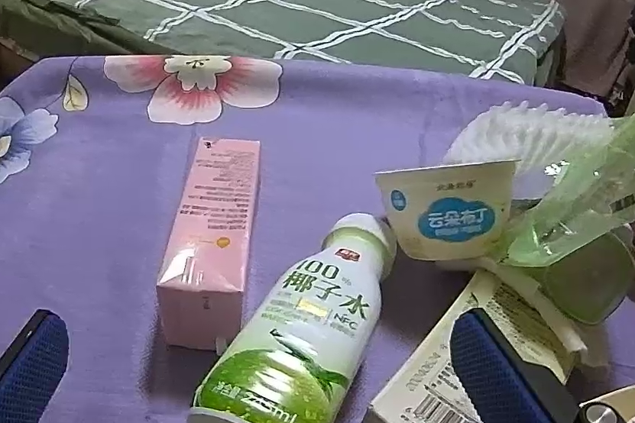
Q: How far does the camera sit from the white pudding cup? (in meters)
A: 0.233
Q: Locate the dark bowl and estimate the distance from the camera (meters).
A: Not in view
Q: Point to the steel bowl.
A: Steel bowl not visible
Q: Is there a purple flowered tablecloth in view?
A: Yes
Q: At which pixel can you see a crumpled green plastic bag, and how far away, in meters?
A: column 594, row 205, 0.187 m
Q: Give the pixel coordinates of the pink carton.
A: column 209, row 227
